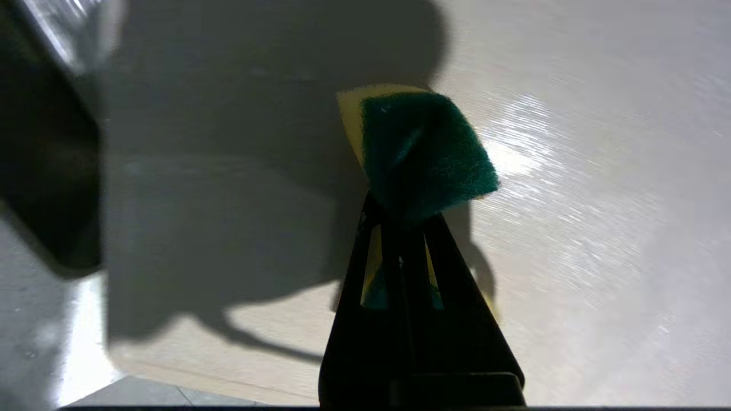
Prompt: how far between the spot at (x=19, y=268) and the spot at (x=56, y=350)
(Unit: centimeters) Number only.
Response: 7.5

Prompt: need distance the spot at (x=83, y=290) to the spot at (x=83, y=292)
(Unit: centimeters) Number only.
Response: 0.2

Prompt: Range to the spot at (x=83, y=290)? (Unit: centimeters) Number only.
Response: 27.6

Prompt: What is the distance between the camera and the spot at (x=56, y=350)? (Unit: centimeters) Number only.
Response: 28.6

